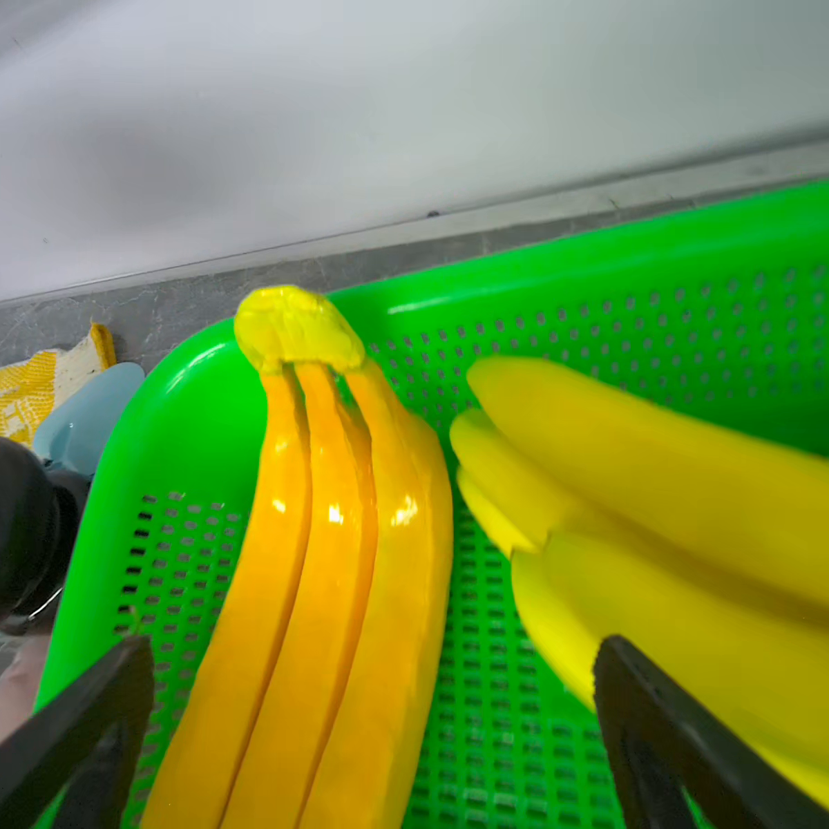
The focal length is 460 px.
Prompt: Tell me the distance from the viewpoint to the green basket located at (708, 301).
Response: around 5.9 inches

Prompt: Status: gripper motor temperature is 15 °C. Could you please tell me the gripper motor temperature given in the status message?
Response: The gripper motor temperature is 15 °C.

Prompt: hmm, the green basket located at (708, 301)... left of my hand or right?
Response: right

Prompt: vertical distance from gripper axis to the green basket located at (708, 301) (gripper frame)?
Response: up 1.9 inches

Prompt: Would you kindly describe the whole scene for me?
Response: A green plastic basket with small holes holds two bunches of artificial-looking bananas, one glossy orange-yellow and the other a plainer yellow. Dark gripper fingers reach in from the bottom of the view, and a pale wall stands behind the basket. At the left edge there are a dark rounded object, a light blue item and something yellow and white.

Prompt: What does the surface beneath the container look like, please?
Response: A grey, mottled surface

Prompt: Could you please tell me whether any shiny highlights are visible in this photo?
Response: Yes, bright highlights are visible on the glossy orange-yellow bananas on the left.

